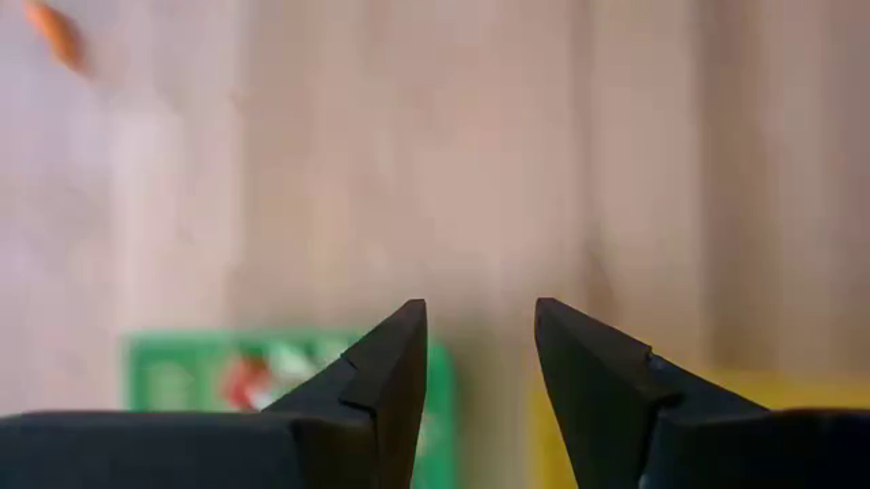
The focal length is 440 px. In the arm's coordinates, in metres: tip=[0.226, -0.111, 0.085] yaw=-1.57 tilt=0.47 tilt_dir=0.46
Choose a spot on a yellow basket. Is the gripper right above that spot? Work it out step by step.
Yellow basket: pixel (797, 391)
Spot straight below the gripper: (508, 305)
Error right in the picture ≈ 0.112 m
Error up in the picture ≈ -0.033 m
Picture right, in the arm's axes = (cos(yaw), sin(yaw)) = (cos(-1.57), sin(-1.57)) = (0.001, -1.000)
Picture up, in the arm's axes = (-sin(yaw), cos(yaw)) = (1.000, 0.001)
Move = error right × picture right + error up × picture up = 0.112 × (0.001, -1.000) + (-0.033) × (1.000, 0.001) = (-0.033, -0.112) m
Goal = tip + move = (0.226, -0.111) + (-0.033, -0.112) = (0.193, -0.223) m
Distance to move = √((-0.033)² + (-0.112)²) = 0.117 m
Lined up (within 0.02 m)? 0.117 ≥ 0.02, so no
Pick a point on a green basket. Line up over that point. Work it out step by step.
Green basket: pixel (190, 387)
Spot straight below the gripper: (508, 305)
Error right in the picture ≈ -0.157 m
Error up in the picture ≈ -0.041 m
Picture right, in the arm's axes = (cos(yaw), sin(yaw)) = (cos(-1.57), sin(-1.57)) = (0.001, -1.000)
Picture up, in the arm's axes = (-sin(yaw), cos(yaw)) = (1.000, 0.001)
Move = error right × picture right + error up × picture up = -0.157 × (0.001, -1.000) + (-0.041) × (1.000, 0.001) = (-0.041, 0.157) m
Goal = tip + move = (0.226, -0.111) + (-0.041, 0.157) = (0.185, 0.046) m
Distance to move = √((-0.041)² + 0.157²) = 0.162 m
Lined up to begin with (within 0.02 m)? 0.162 ≥ 0.02, so no
